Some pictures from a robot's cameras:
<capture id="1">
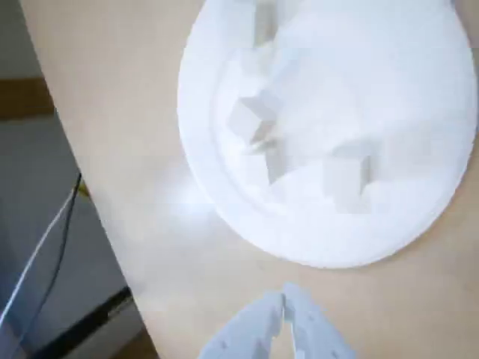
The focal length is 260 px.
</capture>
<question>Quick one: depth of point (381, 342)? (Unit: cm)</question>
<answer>19.8</answer>
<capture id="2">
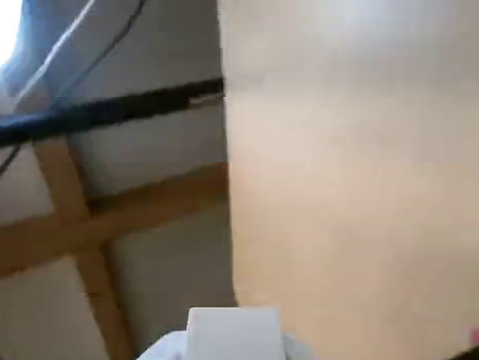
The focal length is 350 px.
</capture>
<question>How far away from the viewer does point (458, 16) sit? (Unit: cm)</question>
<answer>20.1</answer>
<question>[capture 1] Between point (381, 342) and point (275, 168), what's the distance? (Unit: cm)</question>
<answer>15.6</answer>
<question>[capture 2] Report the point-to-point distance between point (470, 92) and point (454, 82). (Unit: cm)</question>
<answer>0.9</answer>
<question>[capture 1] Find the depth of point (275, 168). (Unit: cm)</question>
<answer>19.3</answer>
